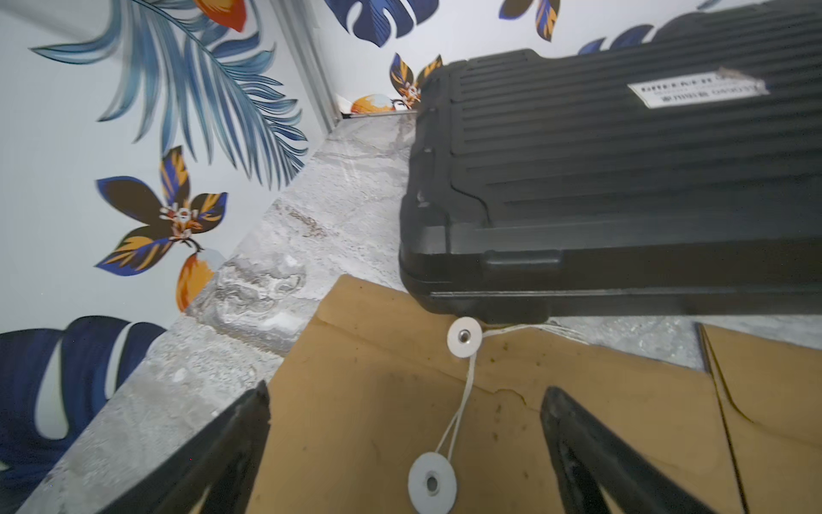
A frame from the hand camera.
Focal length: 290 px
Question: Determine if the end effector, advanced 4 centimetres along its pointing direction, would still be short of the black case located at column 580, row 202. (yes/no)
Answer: Yes

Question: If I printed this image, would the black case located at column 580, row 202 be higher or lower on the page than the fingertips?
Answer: Higher

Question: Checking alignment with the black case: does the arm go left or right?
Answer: Right

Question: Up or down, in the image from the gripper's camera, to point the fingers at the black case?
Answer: Up

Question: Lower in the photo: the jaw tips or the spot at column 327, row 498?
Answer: The spot at column 327, row 498

